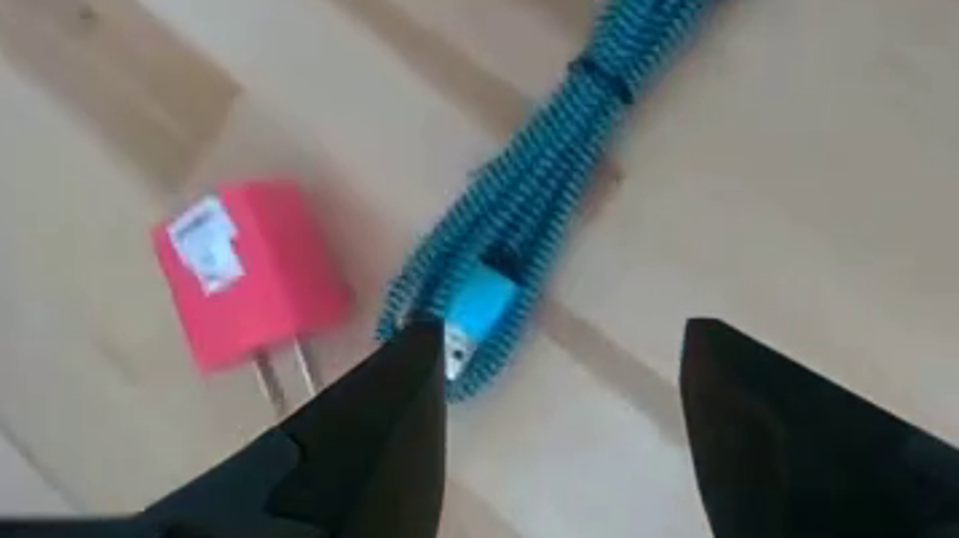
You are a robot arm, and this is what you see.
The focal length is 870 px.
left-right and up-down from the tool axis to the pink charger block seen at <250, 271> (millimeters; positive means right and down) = -67, 28
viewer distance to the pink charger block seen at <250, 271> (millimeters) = 204
